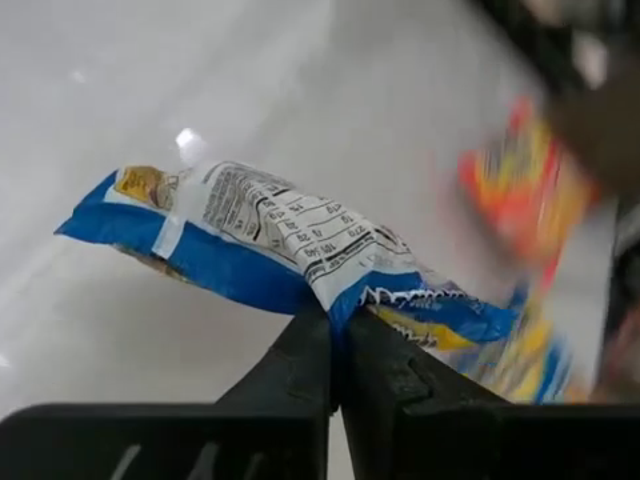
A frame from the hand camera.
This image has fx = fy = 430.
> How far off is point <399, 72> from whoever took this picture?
Approx. 38.1 cm
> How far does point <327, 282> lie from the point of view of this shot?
Approx. 9.6 cm
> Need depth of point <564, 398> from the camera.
Approx. 30.4 cm
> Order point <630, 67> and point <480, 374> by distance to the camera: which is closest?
Point <480, 374>
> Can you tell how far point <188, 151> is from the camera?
Approx. 25.5 cm
